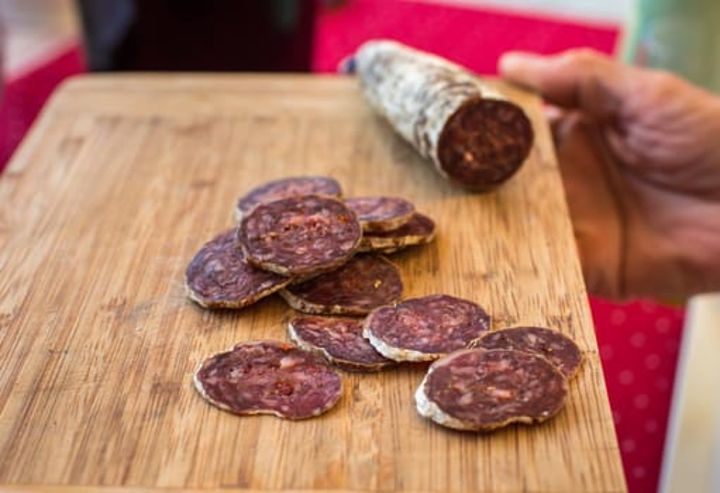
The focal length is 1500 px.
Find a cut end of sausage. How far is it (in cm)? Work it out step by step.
Location: (485, 142)
Opposite edges: (445, 173), (523, 111)
Size in the image = sqrt((523 - 445)^2 + (173 - 111)^2) = 100 px
Actual size ≈ 4.5 cm
Distance = focal length * actual size / size in the image = 1500 * 4.5 / 100 = 67.5 cm
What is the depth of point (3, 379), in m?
0.57
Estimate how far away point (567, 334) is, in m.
0.59
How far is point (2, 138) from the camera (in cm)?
89.6
